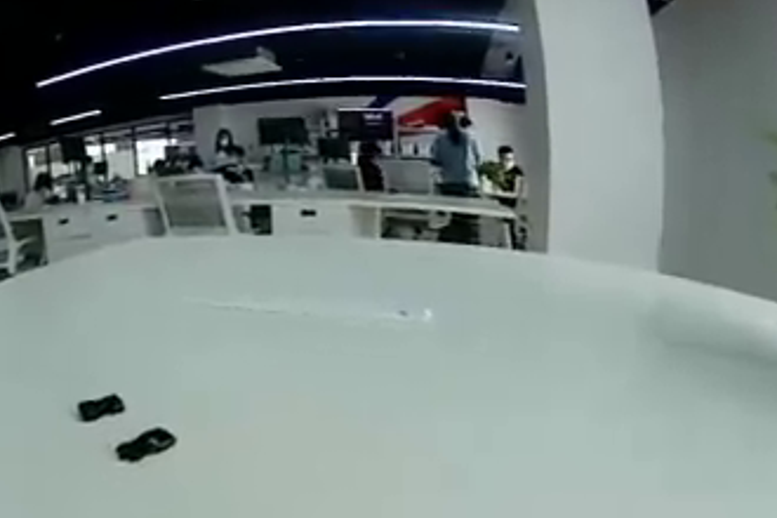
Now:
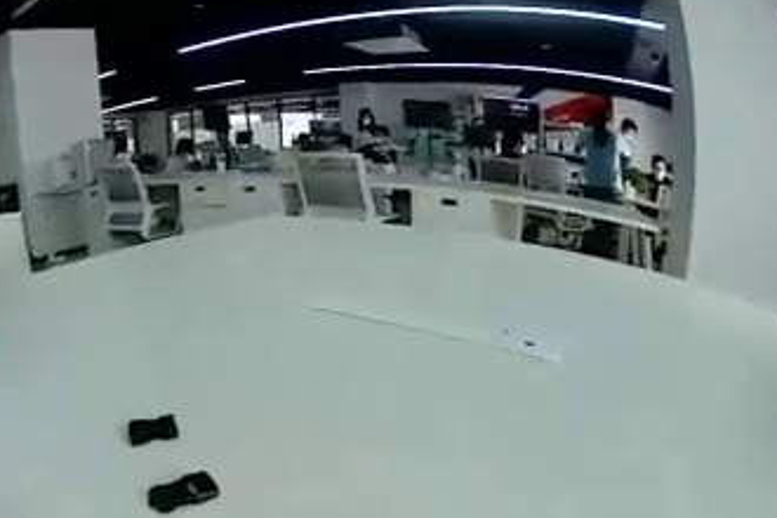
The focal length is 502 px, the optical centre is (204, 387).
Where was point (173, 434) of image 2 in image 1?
[120, 408]
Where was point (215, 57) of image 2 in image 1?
[73, 89]
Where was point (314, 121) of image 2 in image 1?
[169, 146]
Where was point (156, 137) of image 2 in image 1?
[13, 174]
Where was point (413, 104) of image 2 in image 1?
[267, 122]
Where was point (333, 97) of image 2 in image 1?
[187, 122]
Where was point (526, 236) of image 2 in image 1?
[386, 236]
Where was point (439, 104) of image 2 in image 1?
[293, 120]
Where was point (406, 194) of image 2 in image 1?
[265, 209]
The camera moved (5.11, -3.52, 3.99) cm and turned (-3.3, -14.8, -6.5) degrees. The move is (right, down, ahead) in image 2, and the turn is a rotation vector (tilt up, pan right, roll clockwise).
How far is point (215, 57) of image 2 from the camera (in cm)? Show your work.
Match in image 1: (73, 89)
Lens distortion: too large to triangulate
Depth ≈ 470.3 cm
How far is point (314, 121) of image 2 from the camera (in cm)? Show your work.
Match in image 1: (169, 146)
Lens distortion: too large to triangulate
Depth ≈ 473.1 cm
